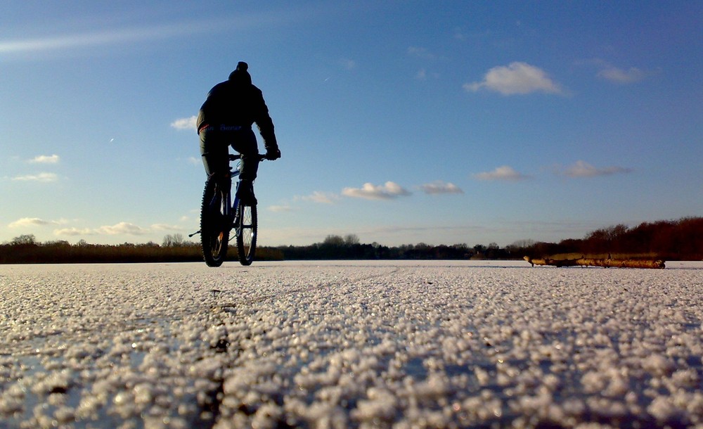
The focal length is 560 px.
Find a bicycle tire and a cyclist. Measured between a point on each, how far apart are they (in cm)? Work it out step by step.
Bicycle tire: at (213, 226), depth ≈ 432.6 cm
Cyclist: at (235, 131), depth ≈ 429.6 cm
Offset across the image ≈ 75.8 cm
Depth offset = 432.6 - 429.6 = 3.0 cm
Distance = √(offset across the image² + depth offset²) = √(75.8² + 3.0²) = 75.9 cm
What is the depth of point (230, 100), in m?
4.231
